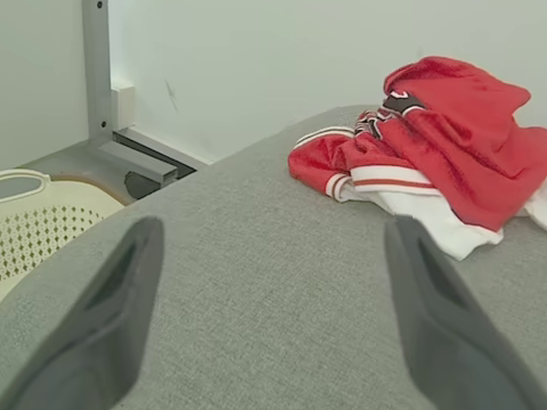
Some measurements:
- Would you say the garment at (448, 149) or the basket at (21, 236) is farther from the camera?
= basket
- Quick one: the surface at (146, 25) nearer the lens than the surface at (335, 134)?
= Nope
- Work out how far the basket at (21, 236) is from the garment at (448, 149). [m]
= 0.637
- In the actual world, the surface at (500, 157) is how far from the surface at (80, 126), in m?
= 0.804
